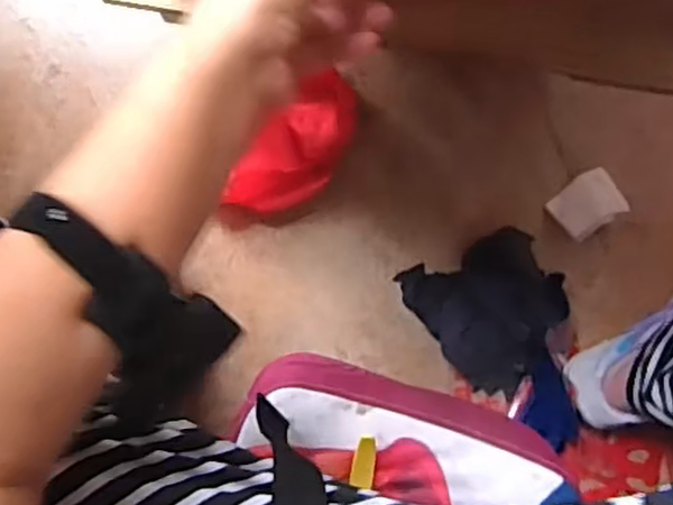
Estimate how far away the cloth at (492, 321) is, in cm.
77.7
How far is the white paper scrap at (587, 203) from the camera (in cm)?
76.4
